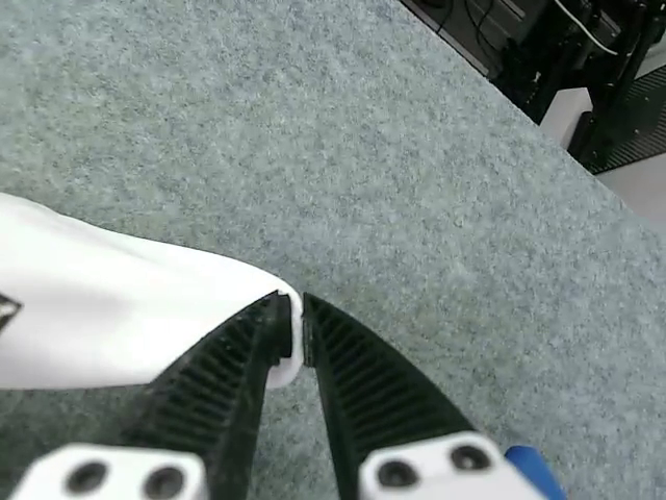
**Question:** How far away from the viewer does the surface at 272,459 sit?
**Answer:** 21.0cm

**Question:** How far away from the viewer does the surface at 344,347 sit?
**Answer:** 11.5cm

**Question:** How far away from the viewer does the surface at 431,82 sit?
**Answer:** 27.1cm

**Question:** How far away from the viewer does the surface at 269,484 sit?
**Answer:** 20.8cm

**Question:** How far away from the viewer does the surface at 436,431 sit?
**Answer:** 8.6cm

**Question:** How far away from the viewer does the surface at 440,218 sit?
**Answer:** 25.7cm

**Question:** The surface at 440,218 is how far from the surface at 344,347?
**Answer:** 15.8cm

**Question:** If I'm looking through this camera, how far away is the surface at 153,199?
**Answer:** 21.5cm

